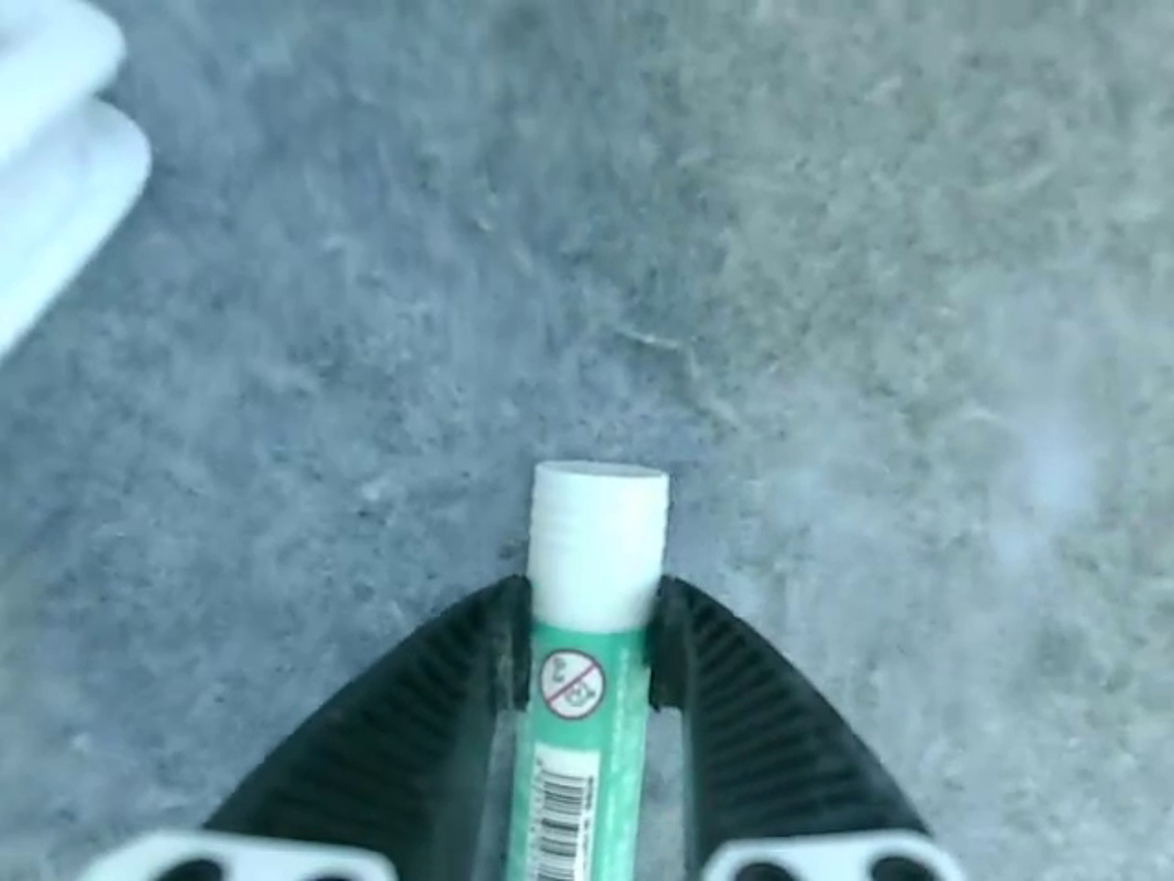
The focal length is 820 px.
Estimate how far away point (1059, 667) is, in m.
0.130
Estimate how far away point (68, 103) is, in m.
0.112
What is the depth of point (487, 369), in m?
0.124
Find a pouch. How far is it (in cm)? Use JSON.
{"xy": [54, 129], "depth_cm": 11.4}
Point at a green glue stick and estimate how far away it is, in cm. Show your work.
Location: (597, 540)
Edge pixels: (530, 670), (648, 678)
Size in the image = √((648 − 530)² + (678 − 670)²) = 118 px
Actual size ≈ 1.7 cm
Depth = focal length × actual size / size in the image = 820 × 1.7 / 118 = 11.8 cm
